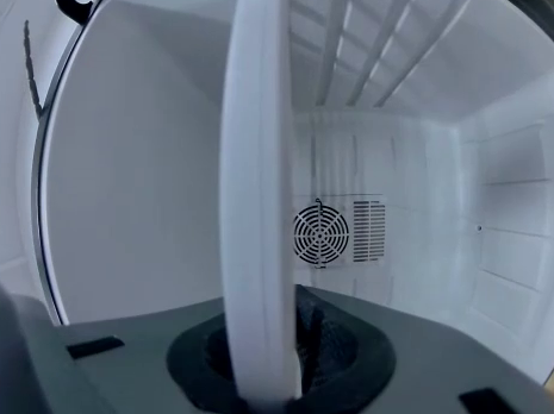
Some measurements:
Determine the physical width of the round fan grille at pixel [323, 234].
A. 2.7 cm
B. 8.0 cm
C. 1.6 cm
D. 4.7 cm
B. 8.0 cm
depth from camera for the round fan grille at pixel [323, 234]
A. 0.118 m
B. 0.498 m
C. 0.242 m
C. 0.242 m
